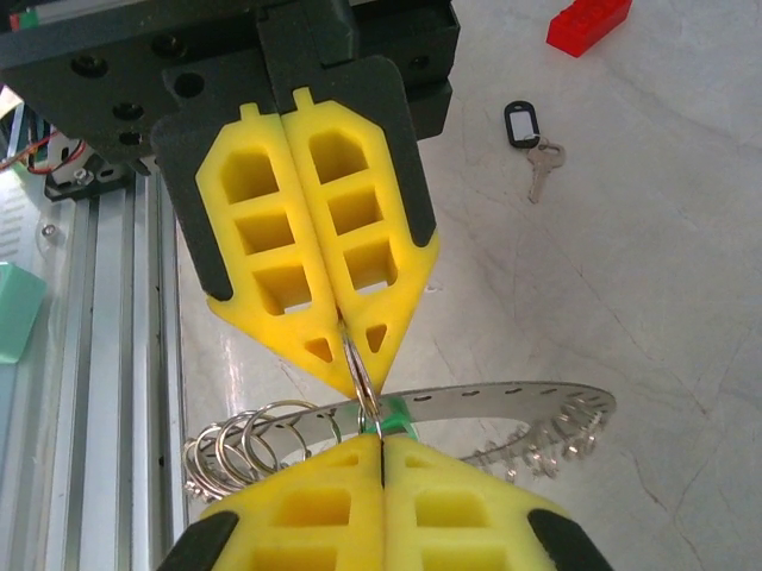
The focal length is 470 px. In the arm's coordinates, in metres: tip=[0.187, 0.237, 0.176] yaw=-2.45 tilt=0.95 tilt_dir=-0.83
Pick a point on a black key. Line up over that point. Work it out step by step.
Black key: pixel (533, 150)
Where the gripper would land: (408, 507)
Error right in the image ≈ 0.098 m
Error up in the image ≈ 0.230 m
Image right, in the arm's axes = (cos(yaw), sin(yaw)) = (cos(-2.45), sin(-2.45)) = (-0.770, -0.638)
Image up, in the arm's axes = (-sin(yaw), cos(yaw)) = (0.638, -0.770)
Move = error right × image right + error up × image up = 0.098 × (-0.770, -0.638) + 0.230 × (0.638, -0.770) = (0.071, -0.240) m
Goal = tip + move = (0.187, 0.237) + (0.071, -0.240) = (0.258, -0.003) m
Distance to move = √(0.071² + (-0.240)²) = 0.250 m
Lined up to begin with (within 0.02 m)? 0.250 ≥ 0.02, so no
